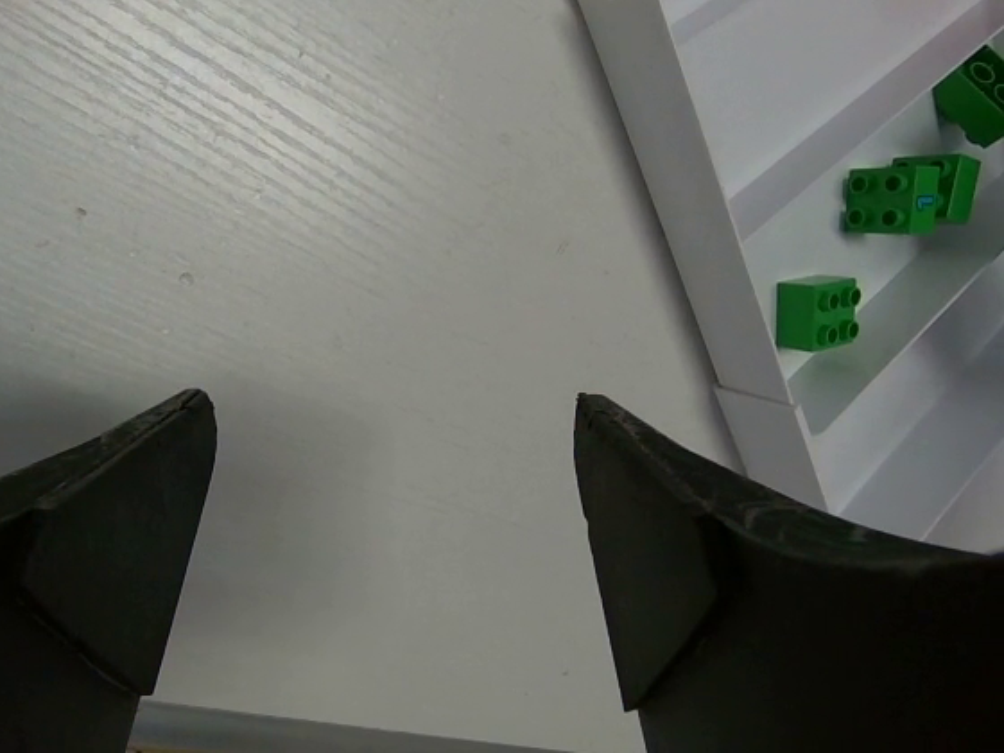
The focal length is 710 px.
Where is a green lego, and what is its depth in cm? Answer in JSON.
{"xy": [814, 305], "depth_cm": 31.9}
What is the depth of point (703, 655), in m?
0.081
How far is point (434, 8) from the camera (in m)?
0.237
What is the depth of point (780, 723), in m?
0.069
